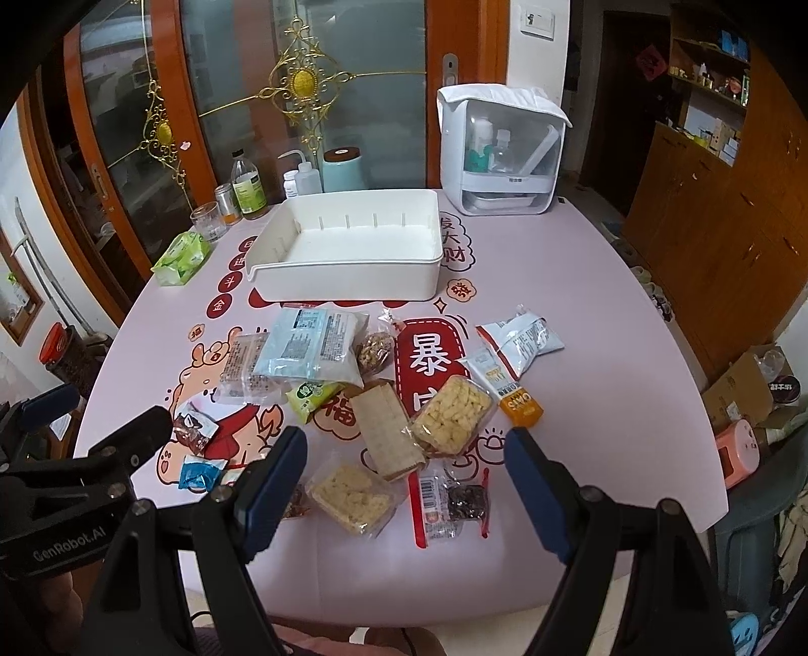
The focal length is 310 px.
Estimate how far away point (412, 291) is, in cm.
46.4
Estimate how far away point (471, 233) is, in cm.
60.8
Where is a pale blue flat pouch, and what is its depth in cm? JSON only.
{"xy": [313, 348], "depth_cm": 36.7}
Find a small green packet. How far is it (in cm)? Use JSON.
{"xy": [313, 396], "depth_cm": 36.7}
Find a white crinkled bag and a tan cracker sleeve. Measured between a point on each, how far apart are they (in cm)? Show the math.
White crinkled bag: pixel (520, 341), depth ≈ 37.7 cm
Tan cracker sleeve: pixel (387, 429), depth ≈ 34.3 cm
Difference across the image ≈ 19.7 cm
Depth difference = 37.7 − 34.3 = 3.4 cm
Distance = √(difference across the image² + depth difference²) = √(19.7² + 3.4²) = 20.0 cm
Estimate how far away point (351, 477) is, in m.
0.294
